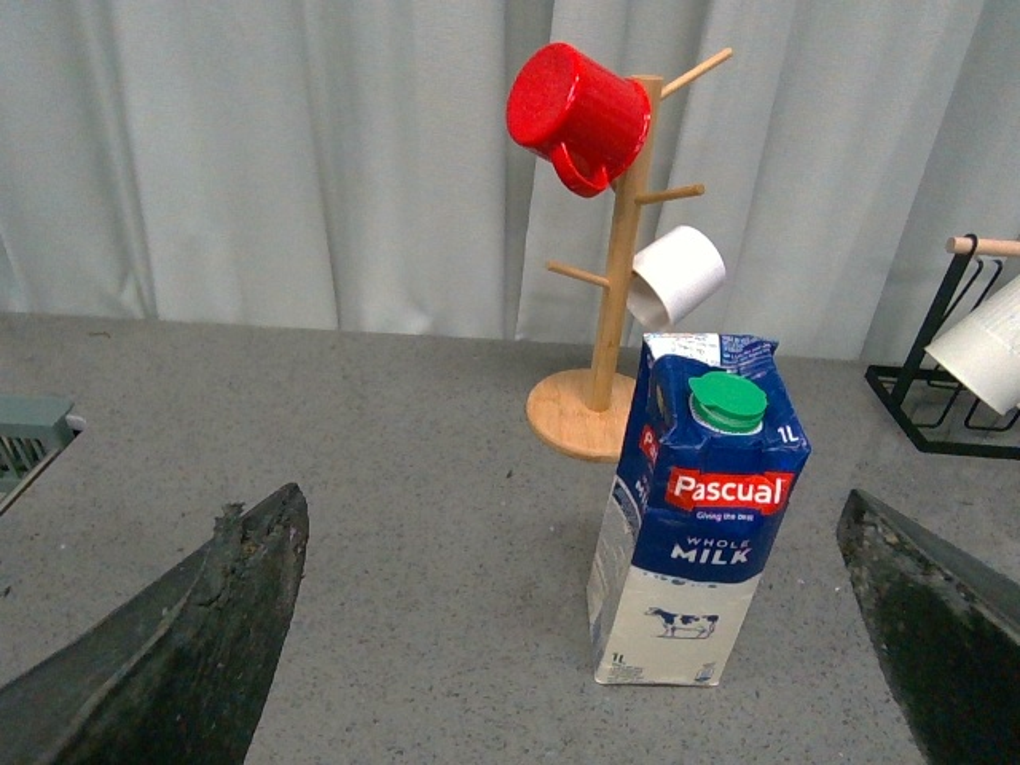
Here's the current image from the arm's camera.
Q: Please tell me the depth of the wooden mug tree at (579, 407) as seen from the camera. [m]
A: Around 0.587 m
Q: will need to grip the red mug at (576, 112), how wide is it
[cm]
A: Around 9.2 cm
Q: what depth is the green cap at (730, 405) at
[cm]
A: Around 27.2 cm
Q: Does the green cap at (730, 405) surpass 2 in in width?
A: No
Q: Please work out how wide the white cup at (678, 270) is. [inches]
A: Around 3.4 in
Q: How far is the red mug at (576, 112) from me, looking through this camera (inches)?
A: Around 15.2 in
